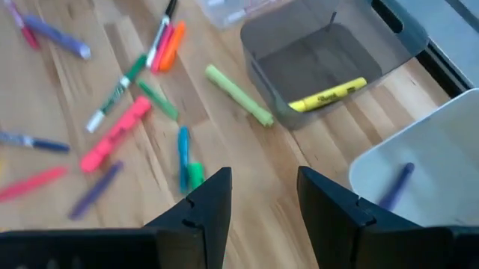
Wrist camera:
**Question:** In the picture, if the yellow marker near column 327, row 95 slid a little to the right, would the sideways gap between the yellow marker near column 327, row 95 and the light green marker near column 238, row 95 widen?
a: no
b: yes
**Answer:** b

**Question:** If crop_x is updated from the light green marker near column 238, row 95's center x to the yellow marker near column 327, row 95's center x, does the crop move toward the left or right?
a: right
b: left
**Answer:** a

